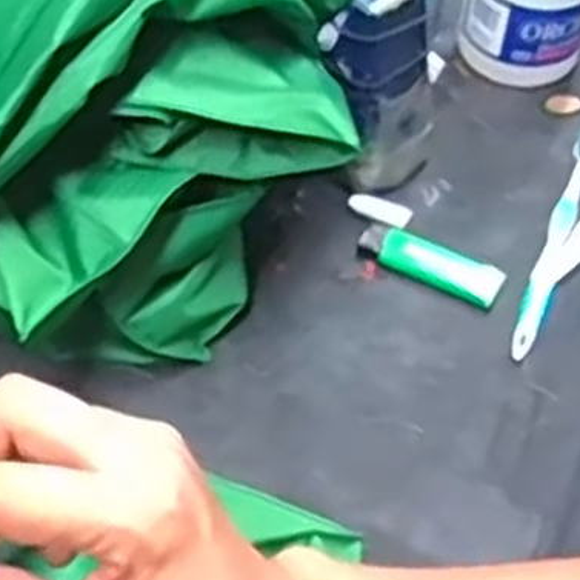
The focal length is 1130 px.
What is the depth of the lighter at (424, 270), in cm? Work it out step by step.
Edge pixels: (361, 234), (499, 292)
True size: about 8.2 cm
Apparent size = sqrt((499 - 361)^2 + (292 - 234)^2) = 150 px
Distance = focal length * true size / apparent size = 1130 * 8.2 / 150 = 61.8 cm
